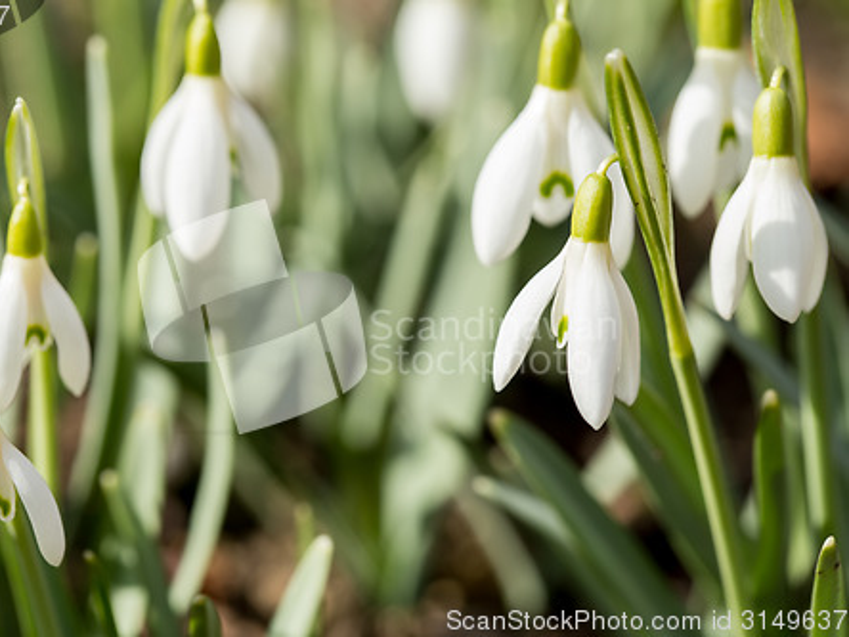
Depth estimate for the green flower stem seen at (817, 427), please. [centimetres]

26.8 cm

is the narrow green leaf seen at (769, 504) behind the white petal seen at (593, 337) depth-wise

Yes

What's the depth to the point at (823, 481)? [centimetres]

27.0 cm

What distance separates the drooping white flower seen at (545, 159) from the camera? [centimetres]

25.1 cm

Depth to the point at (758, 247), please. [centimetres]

23.2 cm

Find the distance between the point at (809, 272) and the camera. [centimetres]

23.1 cm

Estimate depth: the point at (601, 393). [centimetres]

22.5 cm

